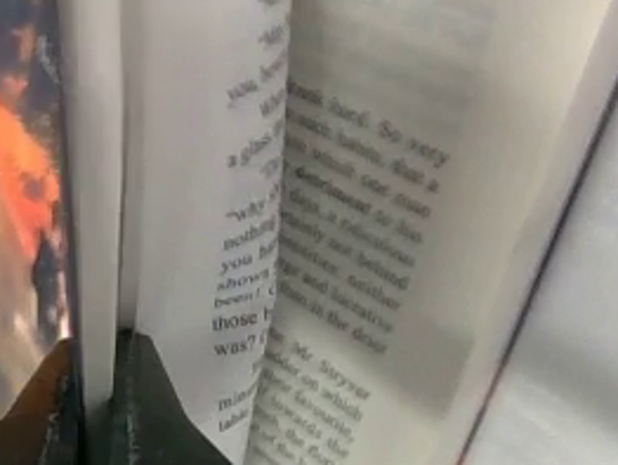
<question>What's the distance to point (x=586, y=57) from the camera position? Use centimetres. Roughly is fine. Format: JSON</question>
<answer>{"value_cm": 14}</answer>
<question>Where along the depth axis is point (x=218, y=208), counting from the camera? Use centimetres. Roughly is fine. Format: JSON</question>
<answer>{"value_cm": 15}</answer>
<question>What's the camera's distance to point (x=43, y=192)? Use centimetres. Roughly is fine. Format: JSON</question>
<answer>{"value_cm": 20}</answer>
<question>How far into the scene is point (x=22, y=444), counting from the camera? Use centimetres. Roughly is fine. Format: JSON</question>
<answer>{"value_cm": 9}</answer>
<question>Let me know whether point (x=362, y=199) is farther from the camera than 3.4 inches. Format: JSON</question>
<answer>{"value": true}</answer>
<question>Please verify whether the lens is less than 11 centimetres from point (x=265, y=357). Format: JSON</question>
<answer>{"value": false}</answer>
